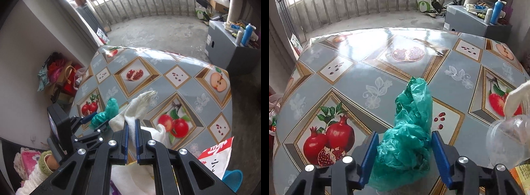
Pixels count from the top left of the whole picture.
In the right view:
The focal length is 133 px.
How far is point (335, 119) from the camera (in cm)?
16.9
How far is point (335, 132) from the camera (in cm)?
15.9
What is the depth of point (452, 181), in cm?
5.8
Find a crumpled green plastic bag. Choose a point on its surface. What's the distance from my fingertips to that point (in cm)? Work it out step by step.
Where the fingertips would meet: pixel (402, 137), depth ≈ 13.1 cm
Crumpled green plastic bag: pixel (409, 128), depth ≈ 10.0 cm
Forward = object depth - fingertip depth = 10.0 - 13.1 = -3.1 cm
Right of the fingertips ≈ 0.5 cm
Down from the fingertips ≈ -1.6 cm
Straight-line distance = √(forward² + right² + down²) = √((-3.1)² + 0.5² + (-1.6)²) = 3.5 cm
